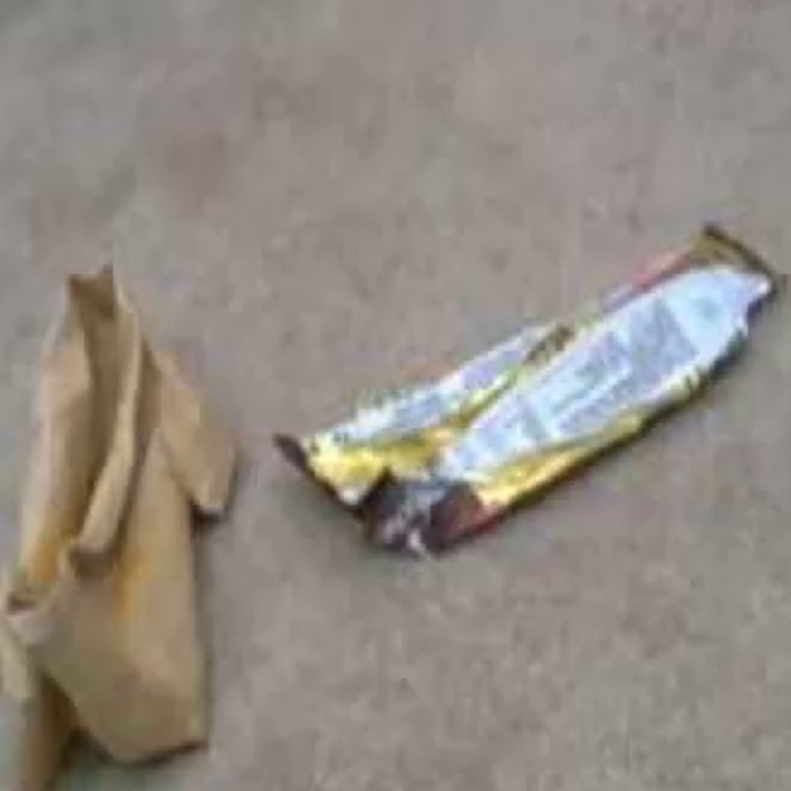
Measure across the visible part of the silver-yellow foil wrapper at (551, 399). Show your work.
Real size ≈ 19.4 cm
Edges: (342, 502), (780, 287)
Size in pixels = sqrt((780 - 342)^2 + (502 - 287)^2) = 488 px
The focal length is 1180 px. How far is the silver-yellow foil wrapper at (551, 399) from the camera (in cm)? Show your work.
Depth = focal length * real size / size in pixels = 1180 * 19.4 / 488 = 46.9 cm
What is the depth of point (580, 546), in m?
0.42
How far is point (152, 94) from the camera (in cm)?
76.9
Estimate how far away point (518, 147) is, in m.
0.61
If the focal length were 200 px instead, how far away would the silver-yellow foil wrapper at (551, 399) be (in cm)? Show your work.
Depth = focal length * real size / size in pixels = 200 * 19.4 / 488 = 8.0 cm
